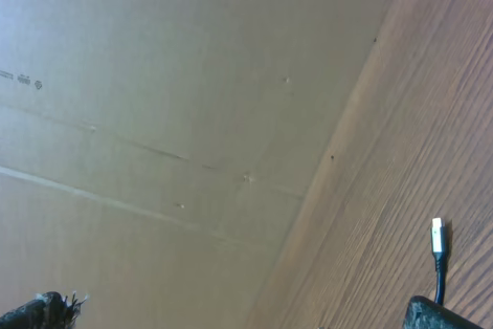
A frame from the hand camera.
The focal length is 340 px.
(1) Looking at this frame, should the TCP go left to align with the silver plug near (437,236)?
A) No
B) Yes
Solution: A) No
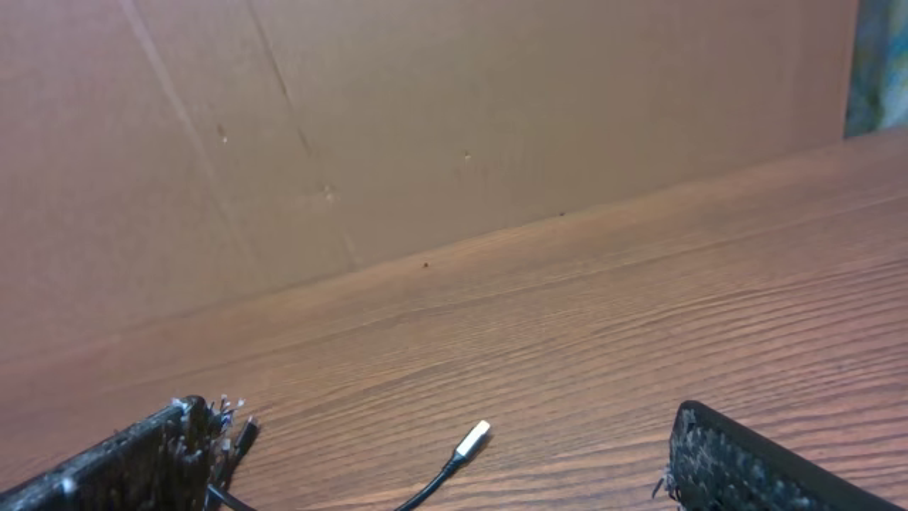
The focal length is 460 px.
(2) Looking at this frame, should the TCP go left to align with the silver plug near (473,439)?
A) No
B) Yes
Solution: A) No
